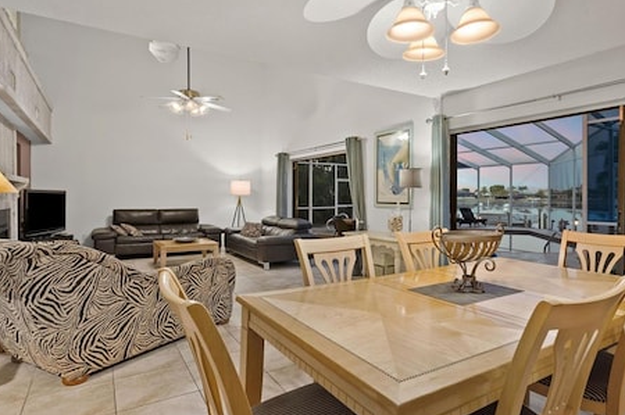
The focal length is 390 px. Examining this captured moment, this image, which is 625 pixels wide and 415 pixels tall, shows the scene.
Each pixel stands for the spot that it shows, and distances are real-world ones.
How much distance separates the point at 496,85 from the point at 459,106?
0.47 meters

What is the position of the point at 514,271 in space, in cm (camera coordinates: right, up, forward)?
(113, -35, 215)

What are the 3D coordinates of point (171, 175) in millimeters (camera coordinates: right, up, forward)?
(-2850, 669, 8214)

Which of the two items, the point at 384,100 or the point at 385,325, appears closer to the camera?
the point at 385,325

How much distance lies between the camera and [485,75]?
3.39 metres

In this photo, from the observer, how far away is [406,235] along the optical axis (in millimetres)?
2423

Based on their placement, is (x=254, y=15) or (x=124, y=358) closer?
(x=254, y=15)

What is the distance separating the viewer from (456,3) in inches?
66.1

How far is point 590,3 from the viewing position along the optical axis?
2.03 metres

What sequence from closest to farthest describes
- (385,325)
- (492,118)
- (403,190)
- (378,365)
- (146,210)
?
(378,365), (385,325), (492,118), (403,190), (146,210)

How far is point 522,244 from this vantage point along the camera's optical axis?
6.26 metres

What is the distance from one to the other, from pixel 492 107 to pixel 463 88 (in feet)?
1.16

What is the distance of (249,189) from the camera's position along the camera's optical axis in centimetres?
833

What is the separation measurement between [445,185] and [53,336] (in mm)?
3726

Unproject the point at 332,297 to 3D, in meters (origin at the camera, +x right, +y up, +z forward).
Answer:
(0.09, -0.38, 1.66)

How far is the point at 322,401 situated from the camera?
54.4 inches

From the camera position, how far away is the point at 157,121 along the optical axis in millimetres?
8032

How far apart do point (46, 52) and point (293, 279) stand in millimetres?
5971

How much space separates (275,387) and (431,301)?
1309mm

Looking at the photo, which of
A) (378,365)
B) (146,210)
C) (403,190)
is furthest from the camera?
(146,210)

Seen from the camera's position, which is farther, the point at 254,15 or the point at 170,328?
the point at 170,328

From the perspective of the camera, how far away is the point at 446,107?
4342 mm

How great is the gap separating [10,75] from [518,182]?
638 centimetres
